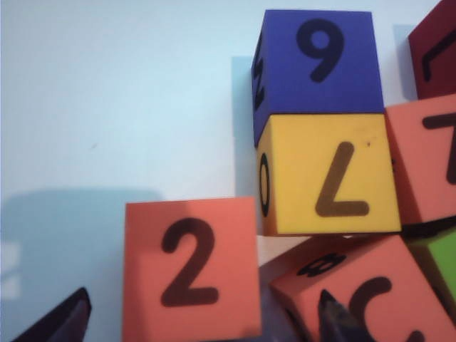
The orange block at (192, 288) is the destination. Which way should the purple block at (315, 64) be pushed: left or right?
left
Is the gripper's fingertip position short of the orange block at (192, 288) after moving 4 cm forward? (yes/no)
no
